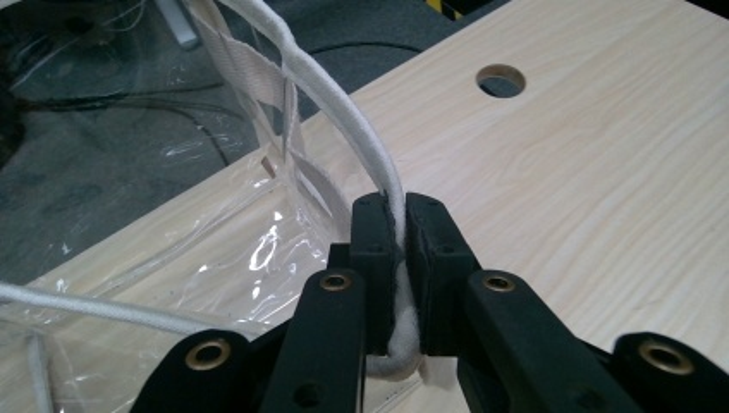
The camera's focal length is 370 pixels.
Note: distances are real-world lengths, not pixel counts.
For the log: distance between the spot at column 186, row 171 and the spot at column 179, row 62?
around 52.6 cm
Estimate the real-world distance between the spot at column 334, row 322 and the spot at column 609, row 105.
around 39.6 cm
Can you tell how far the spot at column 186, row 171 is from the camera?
around 116.4 cm
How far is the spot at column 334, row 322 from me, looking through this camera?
around 6.2 cm
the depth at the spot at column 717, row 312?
around 25.8 cm
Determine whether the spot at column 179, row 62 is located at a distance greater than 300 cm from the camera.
no
